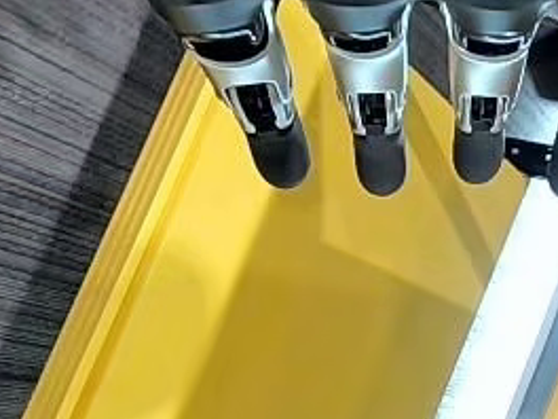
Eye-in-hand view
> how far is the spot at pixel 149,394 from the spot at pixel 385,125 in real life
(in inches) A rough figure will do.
Roughly 15 inches.
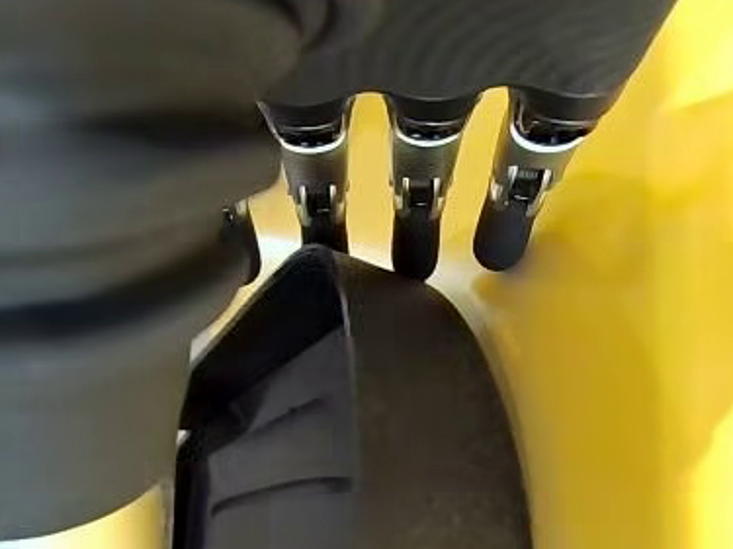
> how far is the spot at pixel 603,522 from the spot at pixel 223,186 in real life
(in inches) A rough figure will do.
Roughly 4 inches.
